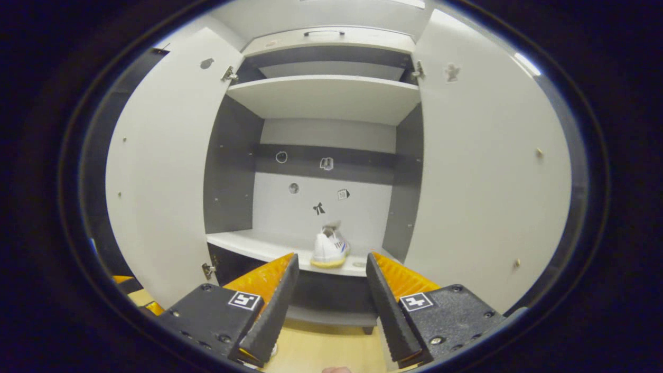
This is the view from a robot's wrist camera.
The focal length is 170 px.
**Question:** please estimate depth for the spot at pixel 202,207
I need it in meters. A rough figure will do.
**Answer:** ~0.31 meters

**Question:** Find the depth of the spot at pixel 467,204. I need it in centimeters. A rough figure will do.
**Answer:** ~15 centimeters

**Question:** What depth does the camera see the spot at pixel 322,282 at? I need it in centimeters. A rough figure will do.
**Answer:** ~47 centimeters

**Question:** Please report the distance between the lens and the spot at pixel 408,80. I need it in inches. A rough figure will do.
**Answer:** ~14 inches

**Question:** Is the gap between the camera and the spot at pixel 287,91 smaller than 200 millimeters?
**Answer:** no

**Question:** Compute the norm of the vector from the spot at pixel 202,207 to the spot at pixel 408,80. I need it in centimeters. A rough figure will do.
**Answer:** ~65 centimeters

